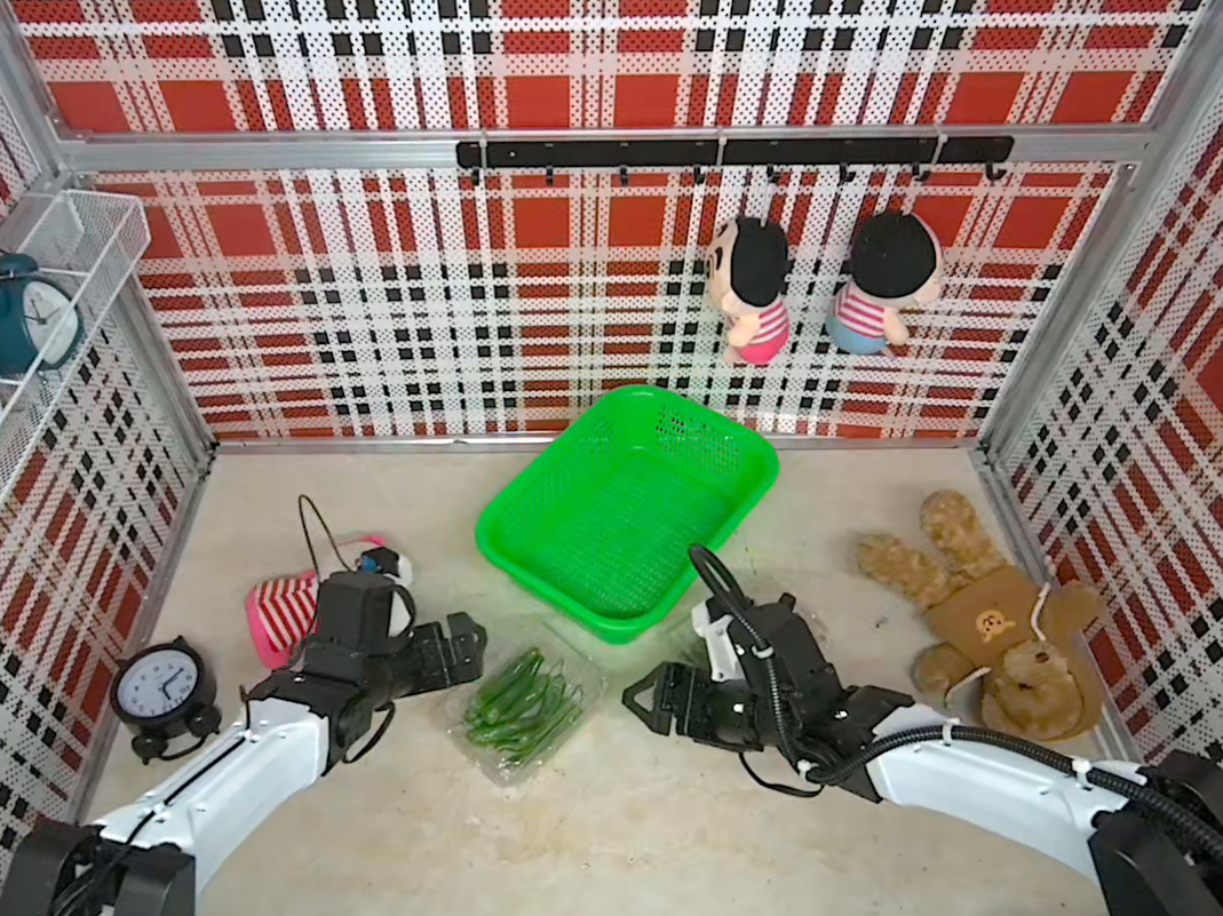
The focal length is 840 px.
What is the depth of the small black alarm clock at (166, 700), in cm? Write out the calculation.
Opposite edges: (116, 716), (215, 684)
Real span ≈ 11.3 cm
Span in the image = √((215 − 116)² + (716 − 684)²) = 104 px
Depth = focal length × real span ÷ span in the image = 840 × 11.3 ÷ 104 = 91.3 cm
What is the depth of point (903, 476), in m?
1.22
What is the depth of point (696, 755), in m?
0.94
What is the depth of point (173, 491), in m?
1.22
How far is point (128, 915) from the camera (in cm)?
42.3
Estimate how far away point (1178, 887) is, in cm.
43.6
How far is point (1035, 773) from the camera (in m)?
0.52
